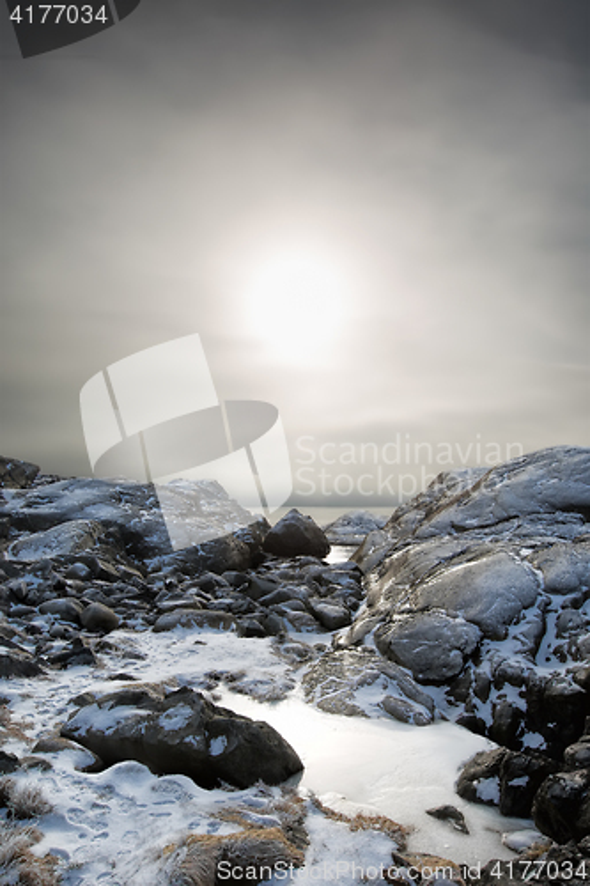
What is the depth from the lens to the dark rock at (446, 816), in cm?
422.3
